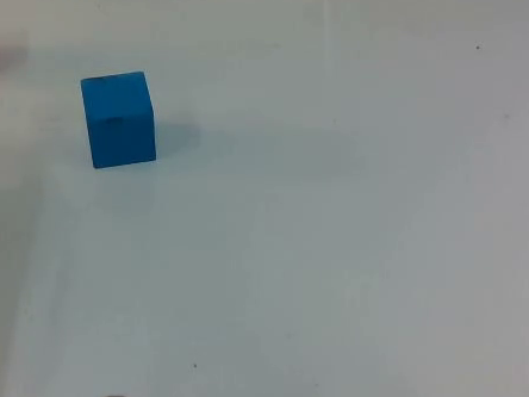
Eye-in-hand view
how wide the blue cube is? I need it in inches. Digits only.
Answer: 1.9
